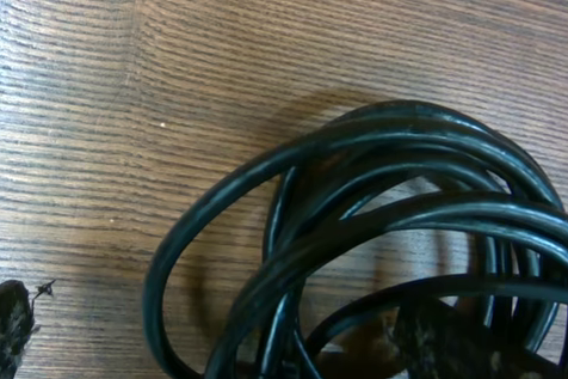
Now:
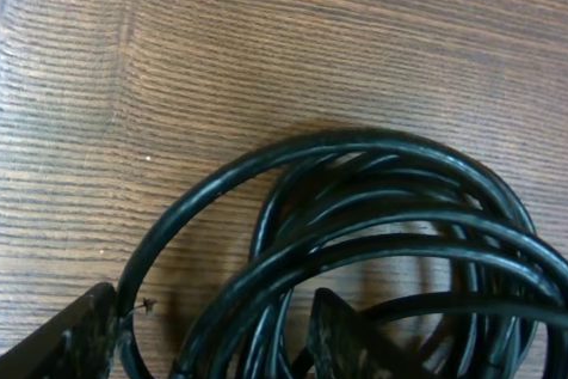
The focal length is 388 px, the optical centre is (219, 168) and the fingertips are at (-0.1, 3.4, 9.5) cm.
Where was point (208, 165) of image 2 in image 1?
[224, 134]
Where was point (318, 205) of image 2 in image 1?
[334, 179]
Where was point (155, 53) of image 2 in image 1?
[172, 12]
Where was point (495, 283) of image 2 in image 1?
[519, 264]
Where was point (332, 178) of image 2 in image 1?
[355, 150]
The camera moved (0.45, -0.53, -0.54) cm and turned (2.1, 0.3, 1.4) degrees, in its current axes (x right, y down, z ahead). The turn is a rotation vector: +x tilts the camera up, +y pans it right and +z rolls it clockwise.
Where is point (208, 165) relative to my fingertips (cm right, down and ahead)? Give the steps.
In image 1: (224, 134)
Lens distortion: small
With the camera's turn undone = (224, 134) rotated by (-2.1, -0.3, -1.4) degrees = (221, 148)
Disparity in y = 148 - 165 = -17 px
Pixels from centre = 148 - 168 = -20 px
Depth = (focal length × move down - pixels from centre × move ahead) / disparity = (388 × (-0.53) - (-20) × (-0.54)) / (-17) = (-205.64 - 10.8) / (-17) = -216.44 / (-17) = 12.7 cm
Right of the camera = (x - centre x) × depth / focal length = (208 - 219) × 12.7 / 388 = -0.4 cm
Down from the camera = (y - centre y) × depth / focal length = (165 - 168) × 12.7 / 388 = -0.1 cm
From the fingertips = (right, down, depth) - fingertips = (-0.4, -0.1, 12.7) - (-0.1, 3.4, 9.5) = (-0.3, -3.5, 3.2) cm
Between the fingers? no
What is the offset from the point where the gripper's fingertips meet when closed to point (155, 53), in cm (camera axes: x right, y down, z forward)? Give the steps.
In image 1: (172, 12)
Lens distortion: small
With the camera's turn undone = (172, 12) rotated by (-2.1, -0.3, -1.4) degrees = (167, 29)
Disparity in y = 29 - 53 = -24 px
Pixels from centre = 29 - 168 = -139 px
Depth = (focal length × move down - pixels from centre × move ahead) / disparity = (388 × (-0.53) - (-139) × (-0.54)) / (-24) = (-205.64 - 75.06) / (-24) = -280.7 / (-24) = 11.7 cm
Right of the camera = (x - centre x) × depth / focal length = (155 - 219) × 11.7 / 388 = -1.9 cm
Down from the camera = (y - centre y) × depth / focal length = (53 - 168) × 11.7 / 388 = -3.5 cm
From the fingertips = (right, down, depth) - fingertips = (-1.9, -3.5, 11.7) - (-0.1, 3.4, 9.5) = (-1.8, -6.9, 2.2) cm
Between the fingers? no
